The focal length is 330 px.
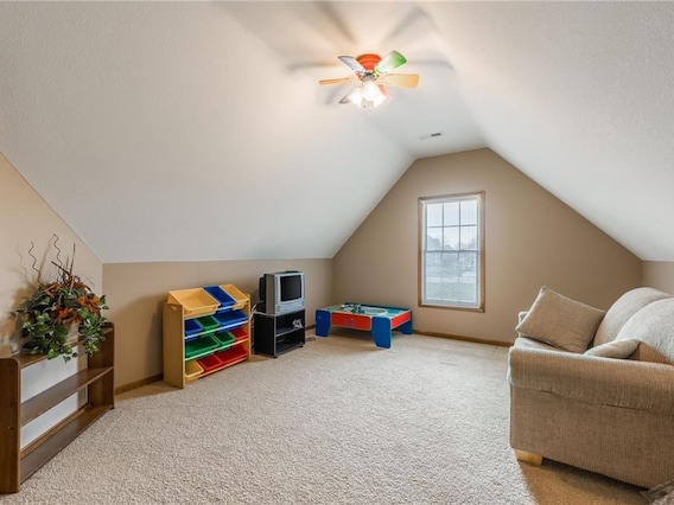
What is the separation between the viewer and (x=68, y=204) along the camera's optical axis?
233 centimetres

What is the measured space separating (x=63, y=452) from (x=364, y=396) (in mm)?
2125

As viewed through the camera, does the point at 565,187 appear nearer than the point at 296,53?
No

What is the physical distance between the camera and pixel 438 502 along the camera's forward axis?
5.41 feet

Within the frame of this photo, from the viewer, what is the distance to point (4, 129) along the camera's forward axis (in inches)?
72.2

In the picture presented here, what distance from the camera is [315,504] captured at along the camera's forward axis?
162cm

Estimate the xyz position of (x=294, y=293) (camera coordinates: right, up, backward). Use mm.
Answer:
(-556, -537, -4269)

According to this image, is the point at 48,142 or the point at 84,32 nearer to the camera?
the point at 84,32

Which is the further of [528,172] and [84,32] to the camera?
[528,172]

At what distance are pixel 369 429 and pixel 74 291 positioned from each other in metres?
2.27

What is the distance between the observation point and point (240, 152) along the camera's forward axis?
9.40 ft

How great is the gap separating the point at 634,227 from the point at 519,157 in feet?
4.06

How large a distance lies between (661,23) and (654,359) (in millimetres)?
1619

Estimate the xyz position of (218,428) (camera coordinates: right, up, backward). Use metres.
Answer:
(-0.84, -1.25, -2.30)

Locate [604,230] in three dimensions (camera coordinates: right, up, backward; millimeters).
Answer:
(3075, 252, -3806)

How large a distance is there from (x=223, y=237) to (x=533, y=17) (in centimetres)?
319

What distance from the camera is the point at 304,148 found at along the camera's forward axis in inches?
131

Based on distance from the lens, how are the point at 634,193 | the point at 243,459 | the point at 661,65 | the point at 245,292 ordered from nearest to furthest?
1. the point at 661,65
2. the point at 243,459
3. the point at 634,193
4. the point at 245,292

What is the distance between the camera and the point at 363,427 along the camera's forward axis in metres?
2.35

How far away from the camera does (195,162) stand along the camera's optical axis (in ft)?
8.76

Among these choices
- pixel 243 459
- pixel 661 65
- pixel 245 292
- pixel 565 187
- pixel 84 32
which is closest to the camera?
pixel 661 65

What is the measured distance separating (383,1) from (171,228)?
8.19 feet

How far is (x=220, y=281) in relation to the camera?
3.91 meters
